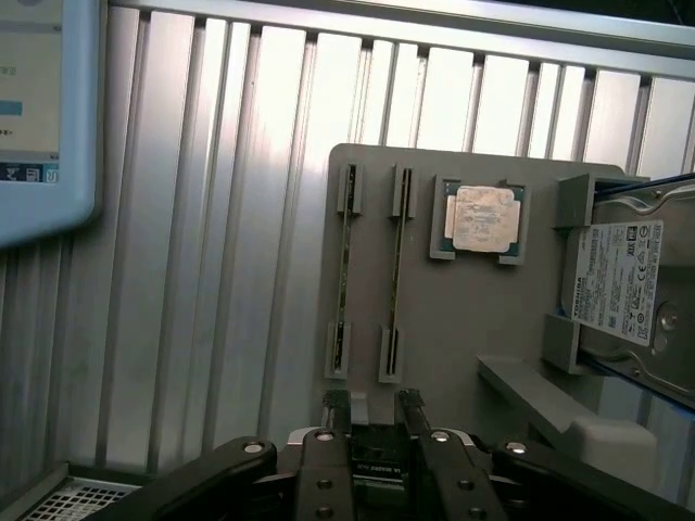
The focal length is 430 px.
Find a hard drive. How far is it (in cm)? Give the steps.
Pixel: (631, 282)
Endpoints: (628, 187), (628, 378)
Size in the image = 378 - 187 = 191 px
Real size: about 10.5 cm
Distance from the camera = focal length * real size / size in the image = 430 * 10.5 / 191 = 23.6 cm
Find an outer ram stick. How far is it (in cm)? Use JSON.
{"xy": [342, 271], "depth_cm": 29.5}
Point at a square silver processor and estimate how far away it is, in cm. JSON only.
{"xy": [483, 217], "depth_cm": 28.4}
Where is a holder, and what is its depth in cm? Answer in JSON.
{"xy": [456, 325], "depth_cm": 30.0}
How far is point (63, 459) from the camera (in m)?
0.312
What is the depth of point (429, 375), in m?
0.301
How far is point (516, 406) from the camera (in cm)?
23.6
